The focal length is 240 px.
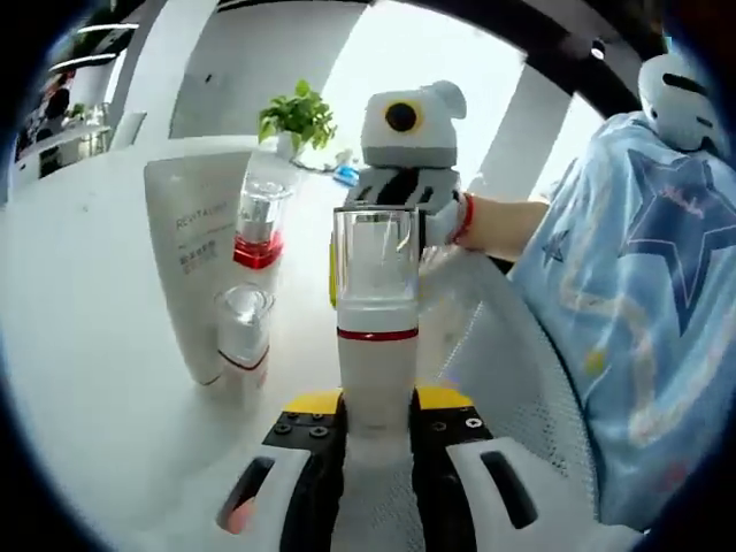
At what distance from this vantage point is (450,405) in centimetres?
8.3

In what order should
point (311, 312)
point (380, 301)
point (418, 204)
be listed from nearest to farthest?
1. point (380, 301)
2. point (418, 204)
3. point (311, 312)

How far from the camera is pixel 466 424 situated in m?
0.07

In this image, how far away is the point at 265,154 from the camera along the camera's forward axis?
0.93 metres

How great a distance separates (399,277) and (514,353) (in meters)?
0.14

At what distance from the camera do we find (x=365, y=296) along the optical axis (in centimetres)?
8.7

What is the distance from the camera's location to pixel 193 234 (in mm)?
86

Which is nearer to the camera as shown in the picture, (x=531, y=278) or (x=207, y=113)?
(x=531, y=278)

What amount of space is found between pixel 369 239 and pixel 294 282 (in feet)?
0.88

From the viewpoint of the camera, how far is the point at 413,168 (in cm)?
17.8

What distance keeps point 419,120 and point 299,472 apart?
0.651 ft

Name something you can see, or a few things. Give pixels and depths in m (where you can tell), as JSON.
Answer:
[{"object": "green potted plant", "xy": [298, 119], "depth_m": 0.876}, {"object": "white table", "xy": [81, 299]}, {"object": "blue star shirt", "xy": [644, 311]}]

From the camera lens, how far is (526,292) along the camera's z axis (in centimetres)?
18.7

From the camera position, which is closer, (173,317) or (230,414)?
(173,317)

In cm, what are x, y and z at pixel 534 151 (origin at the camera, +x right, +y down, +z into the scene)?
(165.4, -127.7, 185.7)

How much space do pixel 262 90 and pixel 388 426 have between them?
316.1 cm

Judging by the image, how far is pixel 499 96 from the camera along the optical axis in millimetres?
1697

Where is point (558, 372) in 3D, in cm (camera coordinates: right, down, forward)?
(12.7, 6.5, 12.1)
